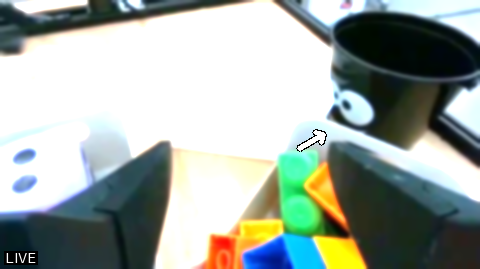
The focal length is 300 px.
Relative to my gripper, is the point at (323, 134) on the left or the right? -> Should be right.
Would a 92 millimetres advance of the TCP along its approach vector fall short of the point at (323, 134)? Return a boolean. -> True
